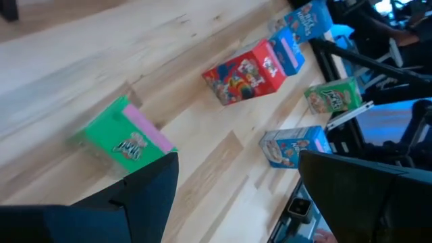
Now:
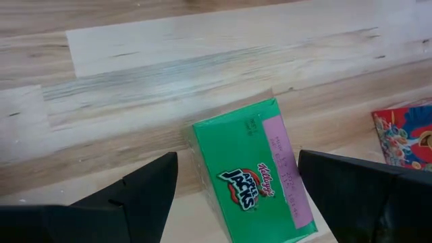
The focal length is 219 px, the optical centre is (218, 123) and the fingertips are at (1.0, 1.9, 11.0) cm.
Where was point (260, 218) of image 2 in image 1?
[145, 159]
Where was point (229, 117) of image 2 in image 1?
[104, 114]
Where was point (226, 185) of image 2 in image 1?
[120, 153]
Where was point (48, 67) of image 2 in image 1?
out of view
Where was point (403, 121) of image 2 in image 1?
[218, 75]
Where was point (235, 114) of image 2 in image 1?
[107, 111]
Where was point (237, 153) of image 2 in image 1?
[116, 134]
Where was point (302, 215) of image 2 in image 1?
[166, 147]
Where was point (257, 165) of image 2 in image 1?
[131, 135]
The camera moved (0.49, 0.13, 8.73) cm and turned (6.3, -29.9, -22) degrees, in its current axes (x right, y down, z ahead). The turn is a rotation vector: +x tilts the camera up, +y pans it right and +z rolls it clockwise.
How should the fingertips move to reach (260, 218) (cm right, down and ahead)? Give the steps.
Match in image 1: (145, 159)
Lens distortion: small
With the camera's turn undone = (145, 159) rotated by (-6.3, 29.9, 22) degrees = (247, 174)
Parallax in y = 174 − 218 = -44 px
Pixels from centre = 174 − 123 = 51 px
Depth = (focal length × move down − pixels from centre × move ahead) / parallax = (219 × 0.13 − 51 × 8.73) / (-44) = (28.47 − 445.23) / (-44) = -416.76 / (-44) = 9.5 cm
Right of the camera = (x − centre x) × depth / focal length = (260 − 218) × 9.5 / 219 = 1.8 cm
Down from the camera = (y − centre y) × depth / focal length = (218 − 123) × 9.5 / 219 = 4.1 cm
Offset = (right, down, depth) − fingertips = (1.8, 4.1, 9.5) − (1.0, 1.9, 11.0) = (0.8, 2.2, -1.5) cm
Is that point where the fingertips would close? maybe
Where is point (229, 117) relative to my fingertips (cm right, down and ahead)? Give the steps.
Match in image 1: (104, 114)
Lens distortion: small
With the camera's turn undone = (104, 114) rotated by (-6.3, 29.9, 22) degrees = (231, 121)
Parallax in y = 121 − 117 = 4 px, too small to triangulate
Depth ≈ 9.9 cm
Right of the camera = (x − centre x) × depth / focal length = (229 − 218) × 9.9 / 219 = 0.5 cm
Down from the camera = (y − centre y) × depth / focal length = (117 − 123) × 9.9 / 219 = -0.3 cm
Offset = (right, down, depth) − fingertips = (0.5, -0.3, 9.9) − (1.0, 1.9, 11.0) = (-0.5, -2.2, -1.1) cm
Is that point where the fingertips would close? no
